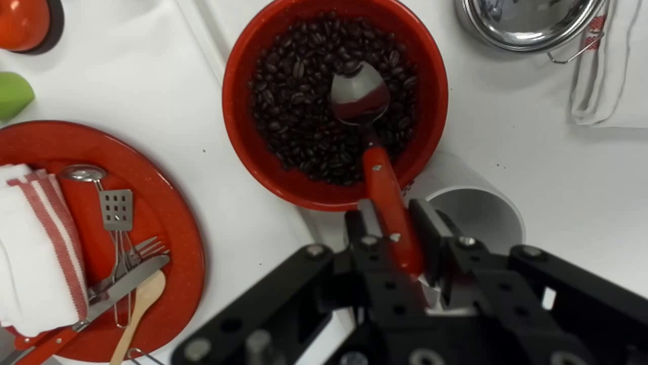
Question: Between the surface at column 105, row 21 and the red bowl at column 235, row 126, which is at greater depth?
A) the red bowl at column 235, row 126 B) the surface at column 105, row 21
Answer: B) the surface at column 105, row 21

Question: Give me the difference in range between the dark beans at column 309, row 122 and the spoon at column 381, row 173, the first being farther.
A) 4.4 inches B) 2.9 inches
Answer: A) 4.4 inches

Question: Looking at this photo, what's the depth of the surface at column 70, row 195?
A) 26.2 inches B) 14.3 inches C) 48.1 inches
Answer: B) 14.3 inches

